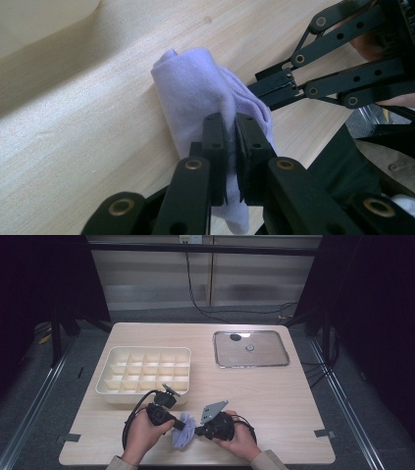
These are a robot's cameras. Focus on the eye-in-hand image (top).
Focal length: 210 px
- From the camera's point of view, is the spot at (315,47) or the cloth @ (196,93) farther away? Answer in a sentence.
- The spot at (315,47) lies farther out.
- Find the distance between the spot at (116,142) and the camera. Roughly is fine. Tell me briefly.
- Looks like 13 centimetres.
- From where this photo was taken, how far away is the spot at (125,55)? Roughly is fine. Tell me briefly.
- Depth: 13 centimetres.
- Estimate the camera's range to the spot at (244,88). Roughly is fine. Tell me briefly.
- Estimated at 12 centimetres.
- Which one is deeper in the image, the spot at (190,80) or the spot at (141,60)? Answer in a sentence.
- The spot at (141,60) is farther.
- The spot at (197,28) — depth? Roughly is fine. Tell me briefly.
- Estimated at 15 centimetres.
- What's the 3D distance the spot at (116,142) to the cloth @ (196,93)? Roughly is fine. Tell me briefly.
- About 7 centimetres apart.
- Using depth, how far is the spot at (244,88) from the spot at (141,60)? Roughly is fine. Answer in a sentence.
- They're about 7 centimetres apart.
